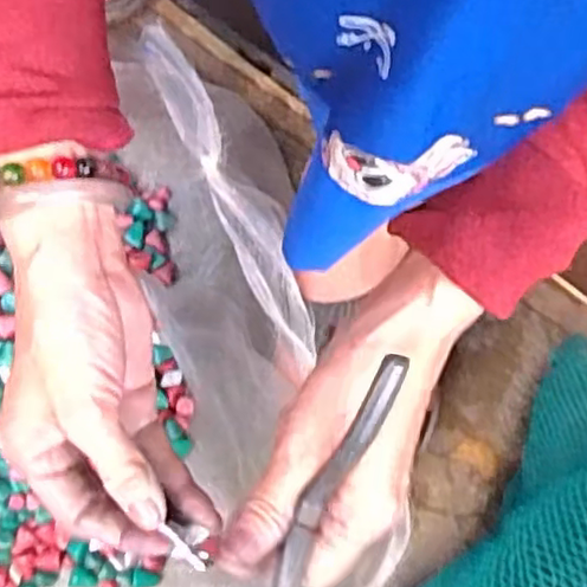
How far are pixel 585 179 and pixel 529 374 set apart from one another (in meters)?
0.228

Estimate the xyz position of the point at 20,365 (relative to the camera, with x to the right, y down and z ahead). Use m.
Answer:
(-0.106, 0.028, 0.284)

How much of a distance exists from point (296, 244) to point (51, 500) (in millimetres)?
144

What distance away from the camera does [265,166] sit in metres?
0.497

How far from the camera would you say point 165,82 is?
370 mm

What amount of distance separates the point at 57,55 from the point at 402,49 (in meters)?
0.166

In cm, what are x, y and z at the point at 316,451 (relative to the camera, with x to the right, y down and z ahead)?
(0.8, 6.1, 29.1)

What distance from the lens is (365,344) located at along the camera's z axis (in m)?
0.292

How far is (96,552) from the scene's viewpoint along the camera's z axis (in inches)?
17.23

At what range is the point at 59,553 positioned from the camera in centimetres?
43.7

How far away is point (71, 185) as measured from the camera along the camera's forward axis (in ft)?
0.955

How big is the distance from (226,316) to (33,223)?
173 millimetres

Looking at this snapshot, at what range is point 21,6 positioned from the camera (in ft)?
0.939

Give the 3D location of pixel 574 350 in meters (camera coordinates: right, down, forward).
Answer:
(0.149, 0.032, 0.423)

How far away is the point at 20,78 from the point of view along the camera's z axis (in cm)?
28.5

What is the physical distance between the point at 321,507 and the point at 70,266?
0.137m

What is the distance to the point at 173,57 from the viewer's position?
14.28 inches

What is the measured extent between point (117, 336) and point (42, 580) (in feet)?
0.742
